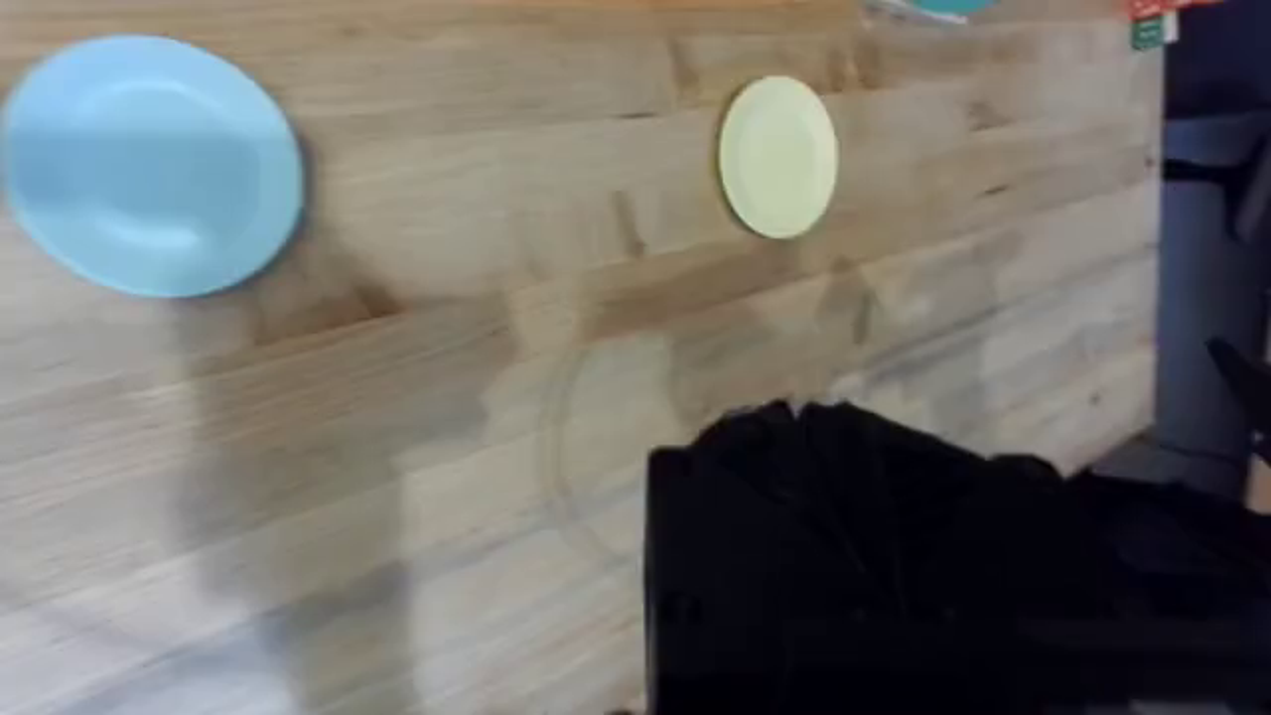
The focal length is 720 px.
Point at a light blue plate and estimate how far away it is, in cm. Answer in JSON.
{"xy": [151, 151], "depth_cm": 32.7}
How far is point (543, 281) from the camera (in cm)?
44.3
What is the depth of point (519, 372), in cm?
44.1
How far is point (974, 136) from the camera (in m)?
0.656
